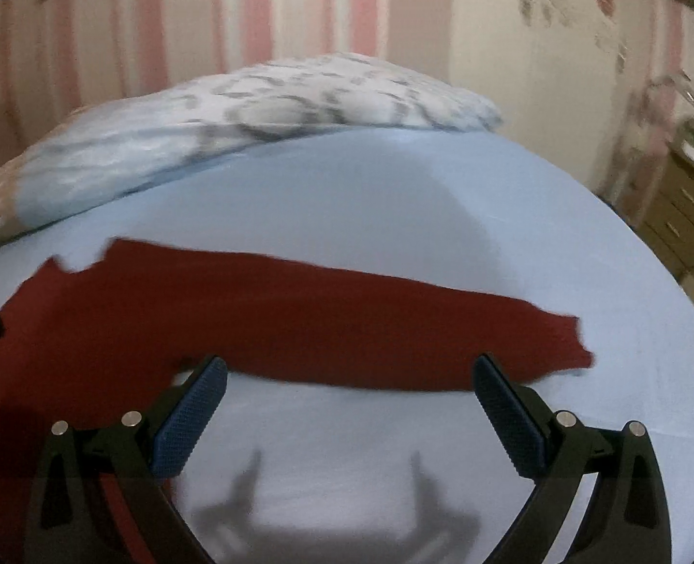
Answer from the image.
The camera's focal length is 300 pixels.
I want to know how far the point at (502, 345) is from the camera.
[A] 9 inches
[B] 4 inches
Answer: [A] 9 inches
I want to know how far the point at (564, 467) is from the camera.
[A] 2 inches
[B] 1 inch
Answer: [A] 2 inches
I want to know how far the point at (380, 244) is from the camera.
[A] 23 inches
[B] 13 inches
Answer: [B] 13 inches
